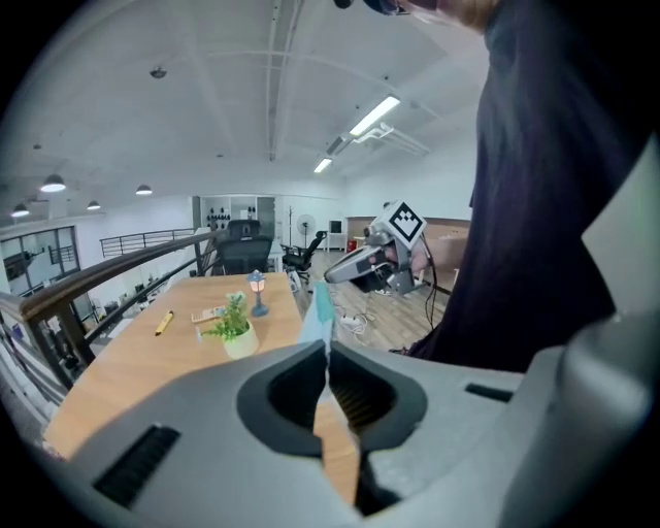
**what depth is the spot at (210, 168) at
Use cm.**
397

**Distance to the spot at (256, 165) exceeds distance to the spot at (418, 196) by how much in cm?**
150

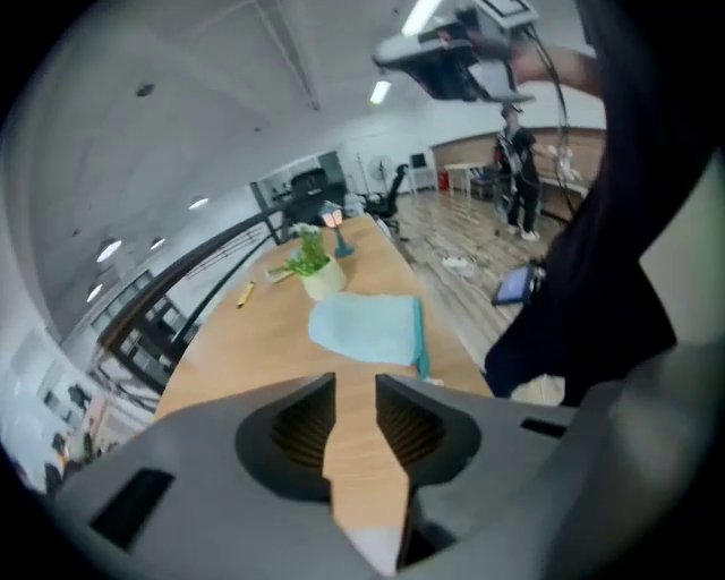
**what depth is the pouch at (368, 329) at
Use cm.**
26

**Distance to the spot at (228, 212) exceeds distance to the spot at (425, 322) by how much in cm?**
438

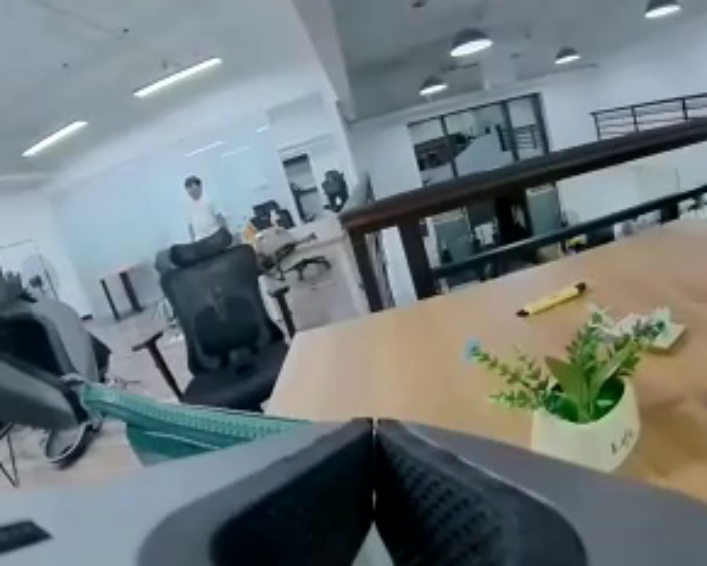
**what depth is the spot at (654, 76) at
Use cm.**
430

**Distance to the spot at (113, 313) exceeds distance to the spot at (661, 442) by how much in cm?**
489

